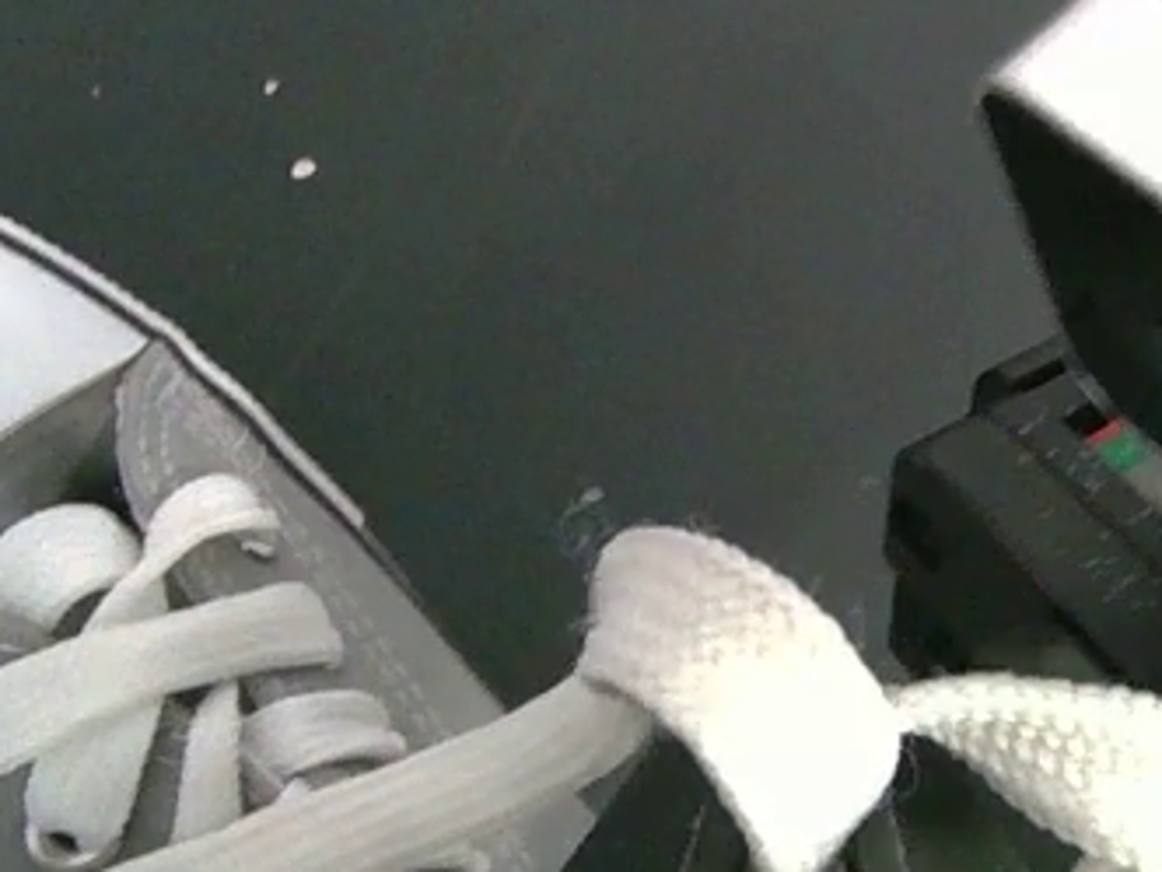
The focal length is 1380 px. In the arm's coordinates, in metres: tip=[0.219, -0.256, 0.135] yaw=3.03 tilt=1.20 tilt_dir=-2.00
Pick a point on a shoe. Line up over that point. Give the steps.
Shoe: at (103, 810)
Spot straight below the gripper: (797, 785)
Offset right in the picture: about -0.028 m
Offset up in the picture: about 0.010 m
Picture right, in the arm's axes = (cos(yaw), sin(yaw)) = (cos(3.03), sin(3.03)) = (-0.994, 0.111)
Picture up, in the arm's axes = (-sin(yaw), cos(yaw)) = (-0.111, -0.994)
Move = offset right * picture right + offset up * picture up = -0.028 * (-0.994, 0.111) + 0.010 * (-0.111, -0.994) = (0.027, -0.013) m
Target = tip + move = (0.219, -0.256) + (0.027, -0.013) = (0.246, -0.269) m
Length of the move = sqrt(0.027^2 + (-0.013)^2) = 0.030 m
Lined up to begin with (within 0.02 m)? 0.030 >= 0.02, so no
